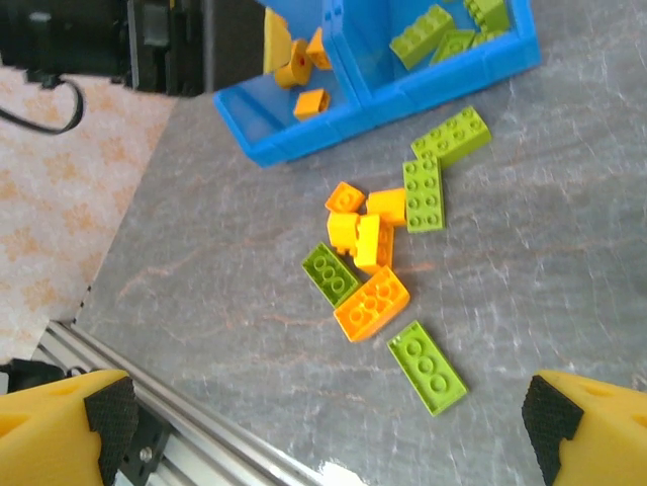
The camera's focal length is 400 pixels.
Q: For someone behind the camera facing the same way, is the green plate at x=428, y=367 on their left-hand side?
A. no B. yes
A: A
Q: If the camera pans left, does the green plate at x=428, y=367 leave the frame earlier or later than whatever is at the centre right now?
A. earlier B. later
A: A
